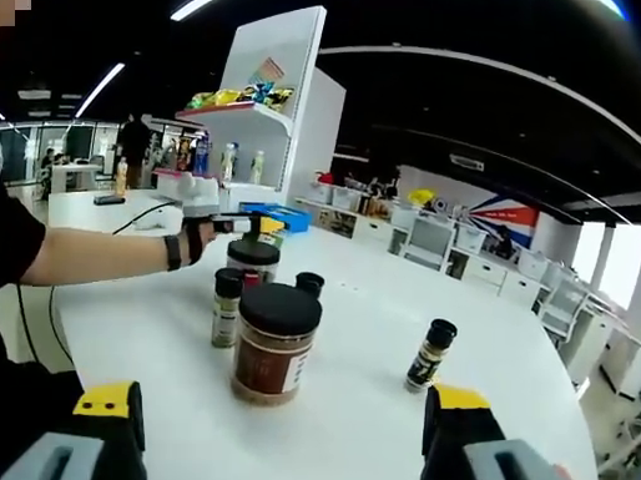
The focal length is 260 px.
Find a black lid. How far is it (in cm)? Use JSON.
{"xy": [278, 309], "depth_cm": 24.8}
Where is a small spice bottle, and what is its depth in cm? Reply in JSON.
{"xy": [442, 334], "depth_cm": 28.8}
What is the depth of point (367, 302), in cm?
59.7
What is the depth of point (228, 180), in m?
1.17
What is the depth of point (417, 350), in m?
0.43
